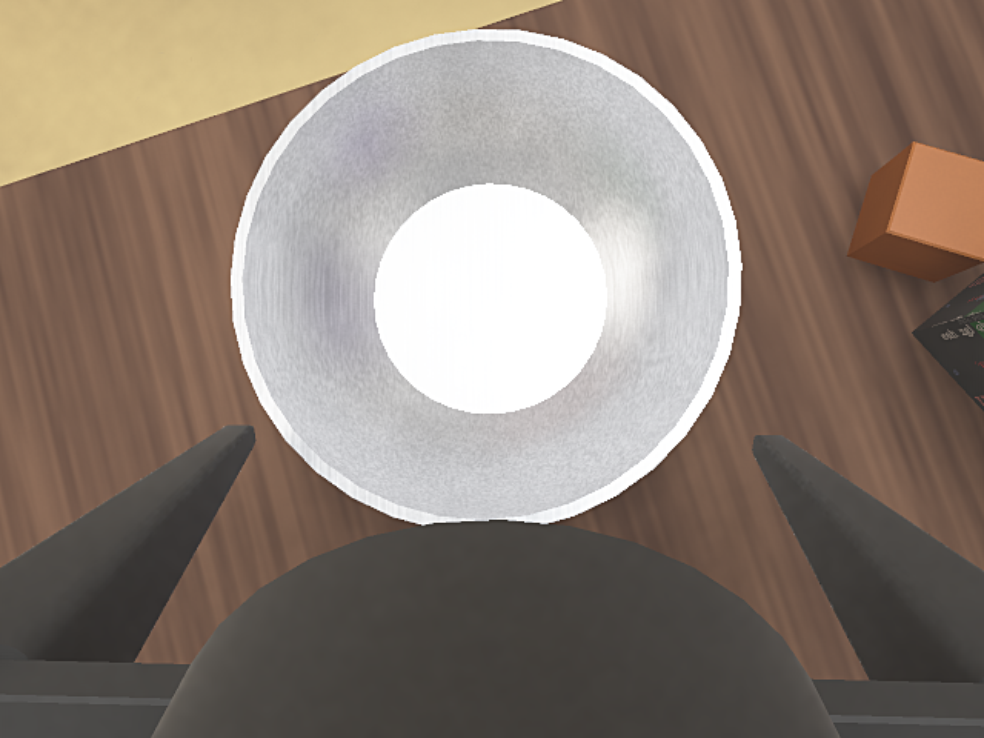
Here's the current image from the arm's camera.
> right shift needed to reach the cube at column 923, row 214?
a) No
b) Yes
b)
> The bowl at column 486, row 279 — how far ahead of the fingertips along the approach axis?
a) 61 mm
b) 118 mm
a)
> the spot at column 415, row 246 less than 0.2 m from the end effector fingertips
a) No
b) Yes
b)
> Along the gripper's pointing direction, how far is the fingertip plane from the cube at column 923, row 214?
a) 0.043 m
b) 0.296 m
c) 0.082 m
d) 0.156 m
a)
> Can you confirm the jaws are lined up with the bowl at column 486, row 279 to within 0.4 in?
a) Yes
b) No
b)
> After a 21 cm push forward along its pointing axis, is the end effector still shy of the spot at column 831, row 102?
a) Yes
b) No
b)
